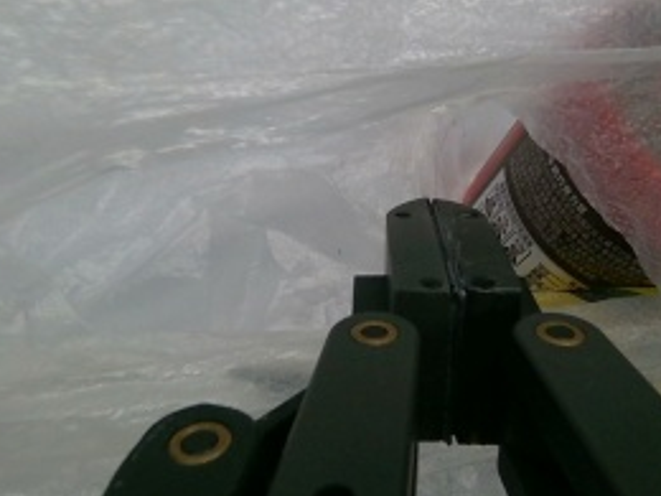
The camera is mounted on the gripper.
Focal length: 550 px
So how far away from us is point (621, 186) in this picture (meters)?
About 0.103 meters

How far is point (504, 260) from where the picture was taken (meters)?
About 0.088 meters

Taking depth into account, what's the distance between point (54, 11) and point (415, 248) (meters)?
About 0.175 meters

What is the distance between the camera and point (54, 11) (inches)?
About 7.9 inches

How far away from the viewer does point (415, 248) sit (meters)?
About 0.093 meters

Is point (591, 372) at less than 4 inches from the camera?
Yes

